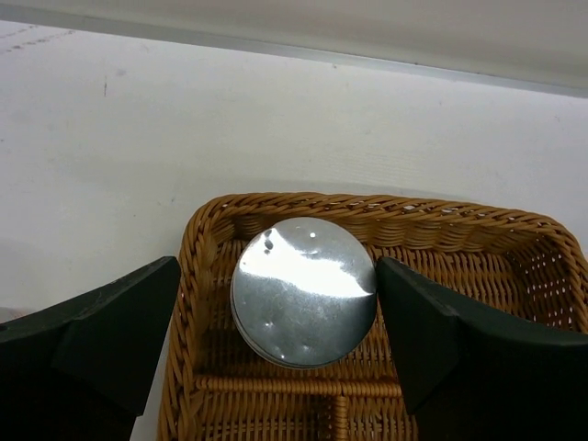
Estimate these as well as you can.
**Question:** Find: distance between gripper tips and the silver lid. Measure in metres. Round it. Just the number.
**Answer:** 0.02

